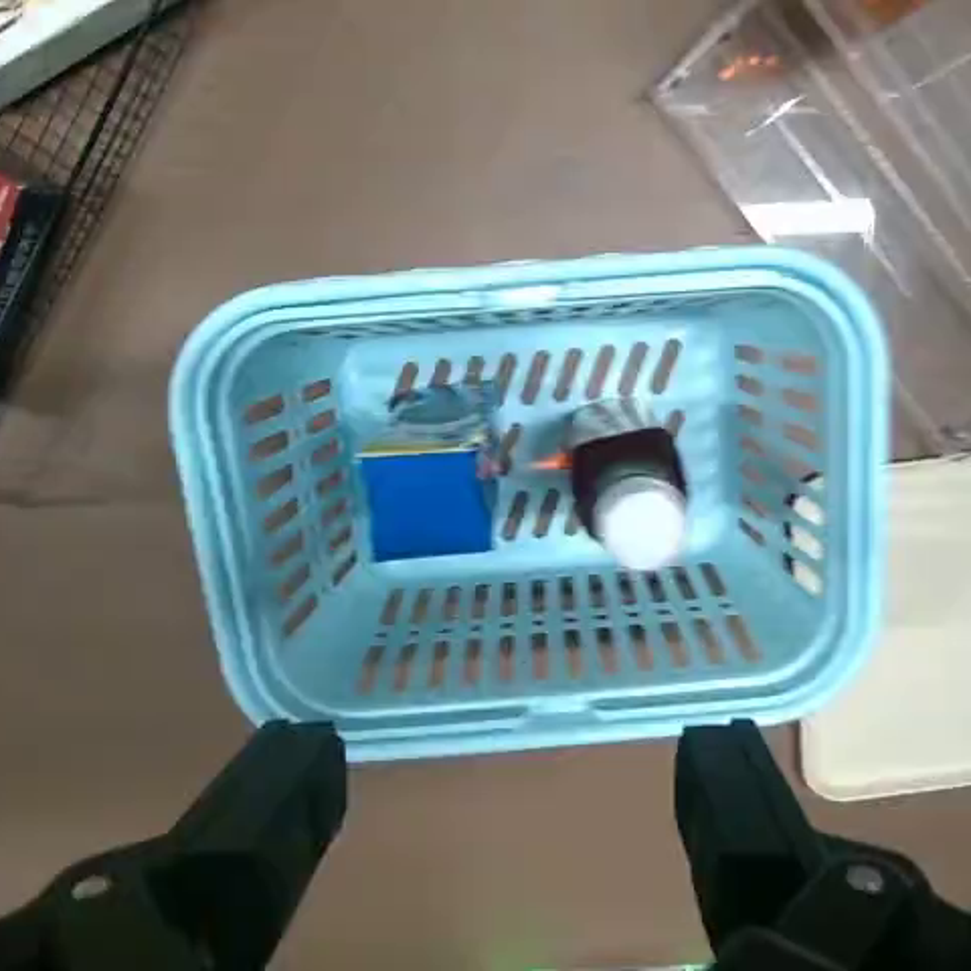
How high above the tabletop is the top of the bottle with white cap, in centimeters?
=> 20.6cm
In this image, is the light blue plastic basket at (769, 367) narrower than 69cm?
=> yes
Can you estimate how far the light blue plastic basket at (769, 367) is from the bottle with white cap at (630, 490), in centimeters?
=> 14.9cm
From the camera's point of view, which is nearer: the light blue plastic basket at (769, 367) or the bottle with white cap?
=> the bottle with white cap
